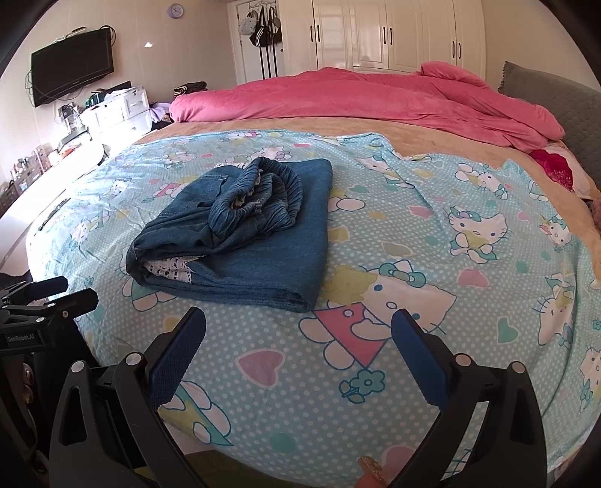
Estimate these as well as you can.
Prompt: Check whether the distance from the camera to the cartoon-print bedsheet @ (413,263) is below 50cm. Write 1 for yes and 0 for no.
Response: 1

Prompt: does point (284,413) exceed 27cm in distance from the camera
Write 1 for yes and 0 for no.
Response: 0

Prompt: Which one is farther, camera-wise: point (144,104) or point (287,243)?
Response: point (144,104)

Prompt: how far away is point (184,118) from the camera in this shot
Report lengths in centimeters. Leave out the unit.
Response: 84.4

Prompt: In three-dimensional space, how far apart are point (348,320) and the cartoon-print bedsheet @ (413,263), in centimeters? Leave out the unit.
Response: 8.5

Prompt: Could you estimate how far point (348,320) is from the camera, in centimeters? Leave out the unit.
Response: 15.3

